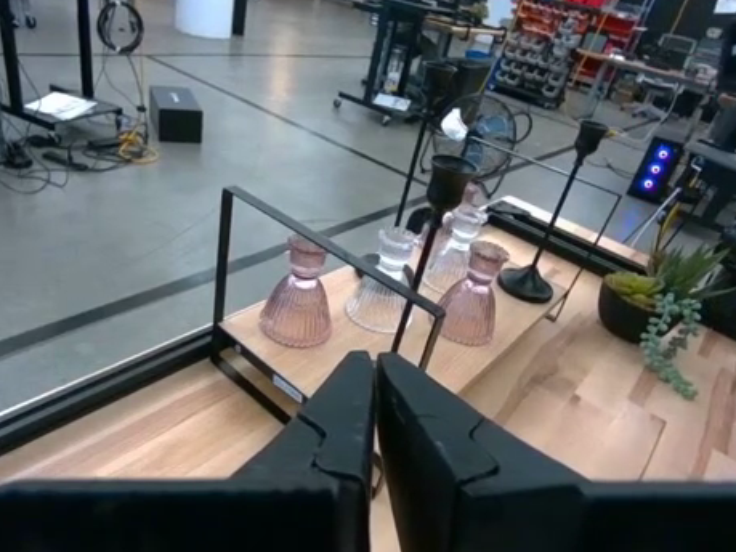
Input: Determine the distance from the point at <180, 421> to the point at <703, 382>. [cm]
Output: about 62.6 centimetres
Input: The point at <116, 352> is how far from the camera? [cm]
Output: about 161.7 centimetres
Input: In terms of distance to the camera, which is greater: the point at <252, 283> or the point at <703, 382>?
Output: the point at <252, 283>
